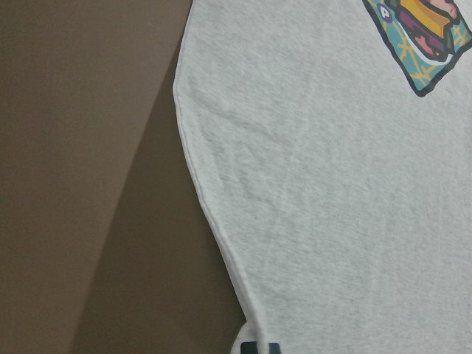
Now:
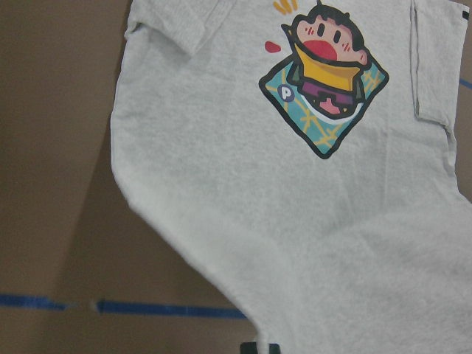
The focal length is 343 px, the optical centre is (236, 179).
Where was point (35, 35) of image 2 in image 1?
out of view
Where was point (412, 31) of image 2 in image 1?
out of view
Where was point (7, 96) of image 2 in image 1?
out of view
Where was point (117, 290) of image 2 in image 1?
out of view
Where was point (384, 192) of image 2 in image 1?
out of view
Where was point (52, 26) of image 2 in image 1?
out of view
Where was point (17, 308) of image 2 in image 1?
out of view
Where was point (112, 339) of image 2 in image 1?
out of view
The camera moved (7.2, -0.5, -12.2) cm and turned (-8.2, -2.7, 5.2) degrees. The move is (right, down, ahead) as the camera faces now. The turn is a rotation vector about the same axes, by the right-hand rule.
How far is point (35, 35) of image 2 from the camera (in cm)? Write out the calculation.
Same point in image 1: out of view, so can't triangulate
Depth ≈ 33.2 cm
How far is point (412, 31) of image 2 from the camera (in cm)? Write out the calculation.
Same point in image 1: out of view, so can't triangulate
Depth ≈ 54.0 cm
